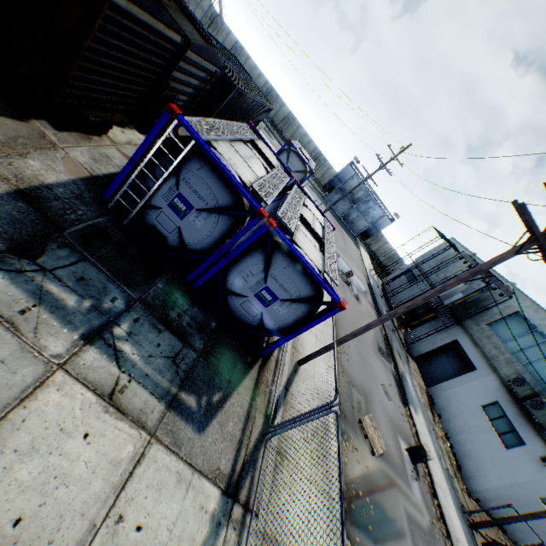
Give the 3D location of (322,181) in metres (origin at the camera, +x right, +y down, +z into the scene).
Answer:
(7.74, -14.21, 42.31)

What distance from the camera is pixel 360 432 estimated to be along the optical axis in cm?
1061

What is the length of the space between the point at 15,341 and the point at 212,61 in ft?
36.1

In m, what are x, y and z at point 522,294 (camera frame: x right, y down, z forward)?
(20.17, 1.76, 22.06)

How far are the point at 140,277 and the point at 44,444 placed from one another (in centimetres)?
352

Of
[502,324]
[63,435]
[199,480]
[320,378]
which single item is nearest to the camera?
[63,435]

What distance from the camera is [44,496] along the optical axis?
3.40 m

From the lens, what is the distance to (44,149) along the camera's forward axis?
20.9ft

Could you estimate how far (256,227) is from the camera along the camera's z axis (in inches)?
320

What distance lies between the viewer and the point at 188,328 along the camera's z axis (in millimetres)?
6676

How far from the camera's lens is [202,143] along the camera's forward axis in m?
5.73

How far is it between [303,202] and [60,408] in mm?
9323

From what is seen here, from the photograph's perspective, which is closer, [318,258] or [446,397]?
[318,258]

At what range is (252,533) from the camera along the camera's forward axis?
16.7 ft

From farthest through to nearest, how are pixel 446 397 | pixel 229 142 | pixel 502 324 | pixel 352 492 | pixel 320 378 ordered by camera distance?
pixel 502 324 → pixel 446 397 → pixel 320 378 → pixel 352 492 → pixel 229 142

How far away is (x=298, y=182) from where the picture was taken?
12156 mm

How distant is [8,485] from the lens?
3227 mm

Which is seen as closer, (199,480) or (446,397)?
(199,480)

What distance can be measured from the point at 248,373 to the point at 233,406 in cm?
113

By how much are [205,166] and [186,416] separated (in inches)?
207

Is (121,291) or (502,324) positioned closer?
(121,291)

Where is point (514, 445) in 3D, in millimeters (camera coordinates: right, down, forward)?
(13947, 9962, 15742)

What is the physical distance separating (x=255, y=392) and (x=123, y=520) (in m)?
3.76
